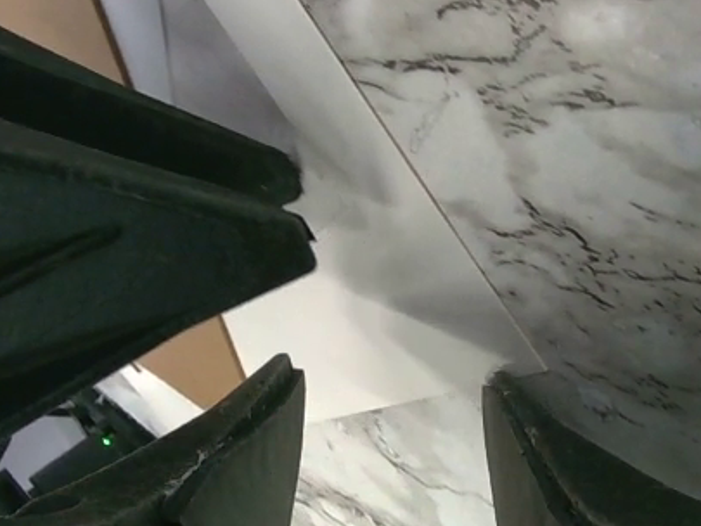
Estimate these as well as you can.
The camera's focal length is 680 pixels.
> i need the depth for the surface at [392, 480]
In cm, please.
21.5 cm
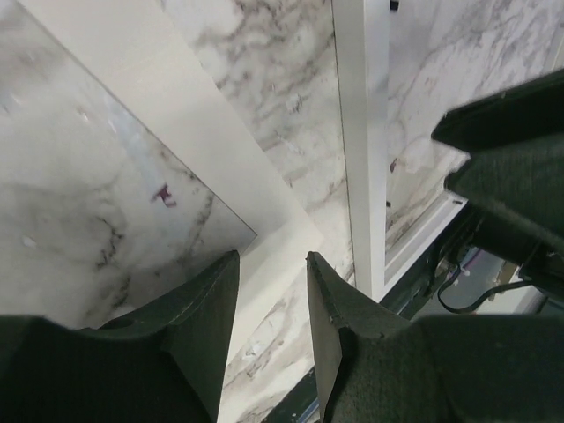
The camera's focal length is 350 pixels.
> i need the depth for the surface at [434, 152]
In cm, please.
25.3 cm
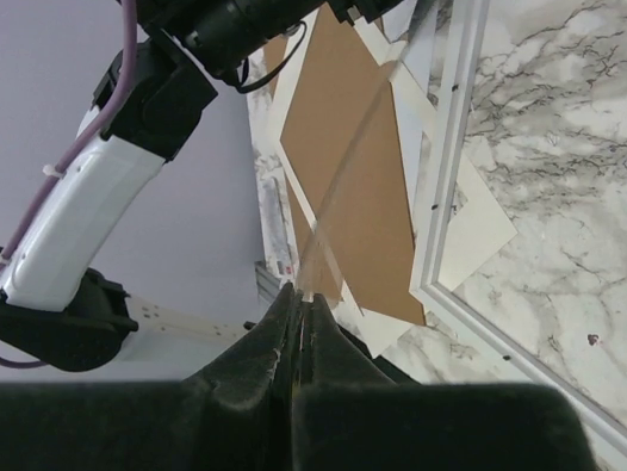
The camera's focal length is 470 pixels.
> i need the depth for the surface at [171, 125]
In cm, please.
36.3 cm
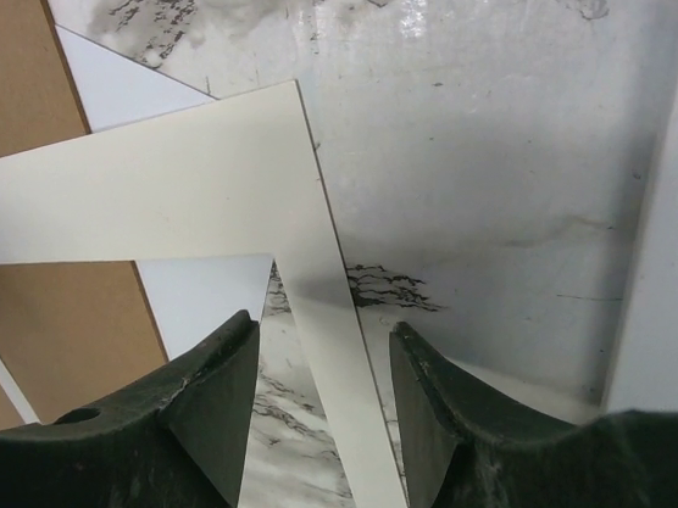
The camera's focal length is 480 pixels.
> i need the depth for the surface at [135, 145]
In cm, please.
16.9 cm
